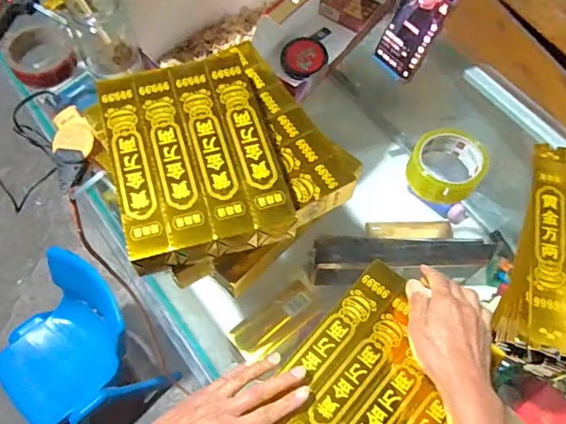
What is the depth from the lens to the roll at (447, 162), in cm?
60.9
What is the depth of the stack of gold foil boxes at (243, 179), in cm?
54.9
